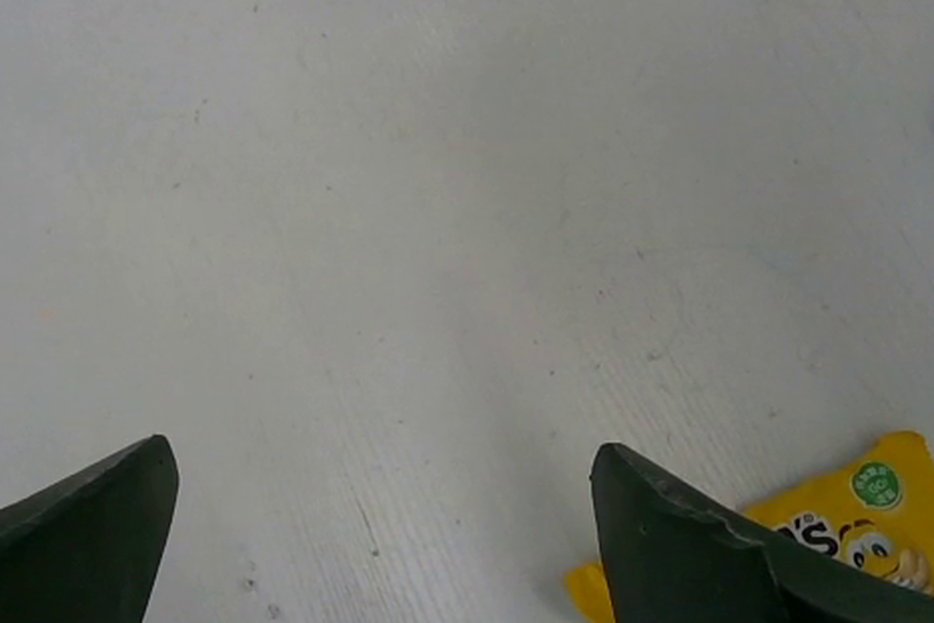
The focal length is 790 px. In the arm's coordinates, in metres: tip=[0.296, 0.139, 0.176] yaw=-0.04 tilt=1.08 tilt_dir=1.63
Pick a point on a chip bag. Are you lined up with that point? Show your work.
Chip bag: at (880, 513)
Spot straight below the gripper: (473, 491)
Offset right in the image ~ 0.136 m
Offset up in the image ~ -0.009 m
Image right, in the arm's axes = (cos(yaw), sin(yaw)) = (cos(-0.04), sin(-0.04)) = (0.999, -0.040)
Image up, in the arm's axes = (-sin(yaw), cos(yaw)) = (0.040, 0.999)
Move = offset right * image right + offset up * image up = 0.136 * (0.999, -0.040) + (-0.009) * (0.040, 0.999) = (0.136, -0.014) m
Target = tip + move = (0.296, 0.139) + (0.136, -0.014) = (0.432, 0.125) m
Length of the move = sqrt(0.136**2 + (-0.014)**2) = 0.137 m
Lined up (within 0.02 m)? 0.137 >= 0.02, so no
